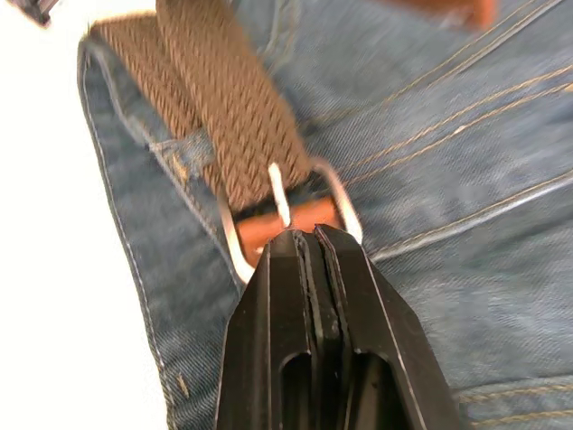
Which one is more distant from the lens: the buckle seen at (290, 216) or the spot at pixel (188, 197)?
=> the spot at pixel (188, 197)
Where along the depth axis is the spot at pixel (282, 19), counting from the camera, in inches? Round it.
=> 8 in
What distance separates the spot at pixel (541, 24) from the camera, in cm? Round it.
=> 17 cm
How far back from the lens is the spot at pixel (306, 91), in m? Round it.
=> 0.17 m
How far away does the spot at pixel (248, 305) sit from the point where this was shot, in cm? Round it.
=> 6 cm
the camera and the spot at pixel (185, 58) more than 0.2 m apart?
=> nope
